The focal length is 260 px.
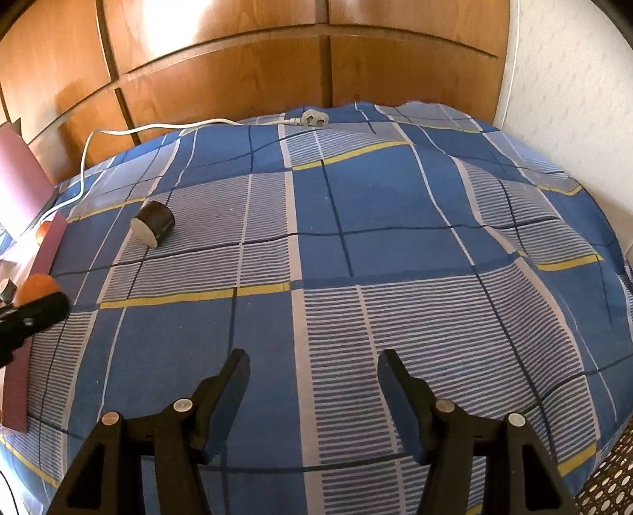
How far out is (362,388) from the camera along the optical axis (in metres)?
0.12

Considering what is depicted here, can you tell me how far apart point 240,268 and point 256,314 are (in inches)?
1.64

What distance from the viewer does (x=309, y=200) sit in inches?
8.98

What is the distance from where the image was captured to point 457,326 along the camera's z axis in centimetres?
13.8

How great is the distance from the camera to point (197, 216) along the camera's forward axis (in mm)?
226

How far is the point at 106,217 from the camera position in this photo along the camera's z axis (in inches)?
9.67

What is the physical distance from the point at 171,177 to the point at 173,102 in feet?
0.72

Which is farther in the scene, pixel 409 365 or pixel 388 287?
pixel 388 287

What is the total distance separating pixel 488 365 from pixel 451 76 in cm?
52.5

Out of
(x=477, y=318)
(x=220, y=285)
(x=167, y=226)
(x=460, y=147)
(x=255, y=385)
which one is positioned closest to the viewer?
(x=255, y=385)

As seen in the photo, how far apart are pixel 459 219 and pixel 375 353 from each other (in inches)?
5.87

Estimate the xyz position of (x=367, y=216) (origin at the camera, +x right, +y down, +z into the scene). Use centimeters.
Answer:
(4.2, -3.4, 21.1)

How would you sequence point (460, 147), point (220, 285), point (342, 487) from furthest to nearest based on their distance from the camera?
point (460, 147)
point (220, 285)
point (342, 487)

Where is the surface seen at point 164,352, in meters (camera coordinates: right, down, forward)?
(-0.094, 0.056, 0.134)

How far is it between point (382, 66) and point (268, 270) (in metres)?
0.43

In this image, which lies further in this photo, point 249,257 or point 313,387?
point 249,257

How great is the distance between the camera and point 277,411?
0.11m

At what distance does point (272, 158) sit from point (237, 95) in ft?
0.74

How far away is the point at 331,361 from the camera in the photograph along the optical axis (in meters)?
0.13

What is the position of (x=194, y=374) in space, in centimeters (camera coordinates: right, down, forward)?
(-6.8, 6.4, 12.4)

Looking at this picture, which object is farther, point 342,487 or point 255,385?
point 255,385

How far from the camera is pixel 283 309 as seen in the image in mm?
153

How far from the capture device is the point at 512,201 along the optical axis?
194mm
